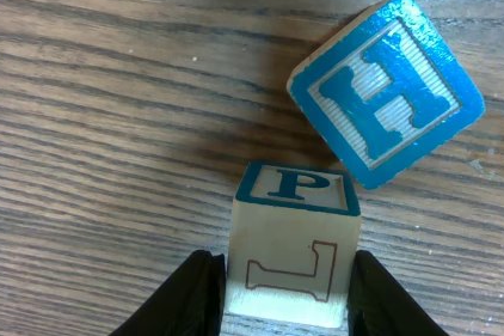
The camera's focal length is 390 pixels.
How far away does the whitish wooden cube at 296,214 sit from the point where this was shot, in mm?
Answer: Its depth is about 87 millimetres.
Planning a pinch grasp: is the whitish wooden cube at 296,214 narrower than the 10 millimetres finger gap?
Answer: No
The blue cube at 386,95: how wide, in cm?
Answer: Looks like 3.0 centimetres.
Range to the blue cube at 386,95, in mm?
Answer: Estimated at 78 millimetres.
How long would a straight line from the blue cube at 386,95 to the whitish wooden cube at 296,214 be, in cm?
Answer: 3.3 centimetres or so.
